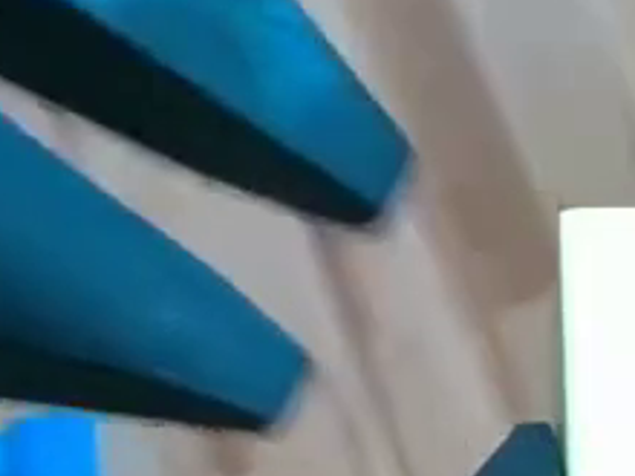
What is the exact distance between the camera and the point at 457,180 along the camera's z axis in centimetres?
33.4

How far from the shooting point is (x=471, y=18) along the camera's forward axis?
0.339 meters

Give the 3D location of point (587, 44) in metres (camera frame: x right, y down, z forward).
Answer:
(0.092, -0.067, 0.313)

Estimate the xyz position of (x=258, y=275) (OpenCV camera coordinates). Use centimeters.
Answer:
(-2.1, 1.5, 37.6)

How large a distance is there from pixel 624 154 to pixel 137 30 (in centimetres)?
24.2

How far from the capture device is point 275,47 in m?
0.094

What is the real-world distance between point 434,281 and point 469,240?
1.9 centimetres

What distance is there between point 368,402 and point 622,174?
12.3 centimetres

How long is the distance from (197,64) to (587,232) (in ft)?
0.158

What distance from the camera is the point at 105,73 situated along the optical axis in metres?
0.091

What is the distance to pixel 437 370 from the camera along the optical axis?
32.8 centimetres

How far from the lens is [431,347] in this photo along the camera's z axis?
1.086ft

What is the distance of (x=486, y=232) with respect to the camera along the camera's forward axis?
32.5 cm

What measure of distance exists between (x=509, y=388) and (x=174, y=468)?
14.7 centimetres

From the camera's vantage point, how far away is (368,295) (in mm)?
348

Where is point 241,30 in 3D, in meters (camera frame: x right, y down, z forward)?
(-0.007, -0.020, 0.093)

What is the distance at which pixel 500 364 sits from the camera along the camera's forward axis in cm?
31.5
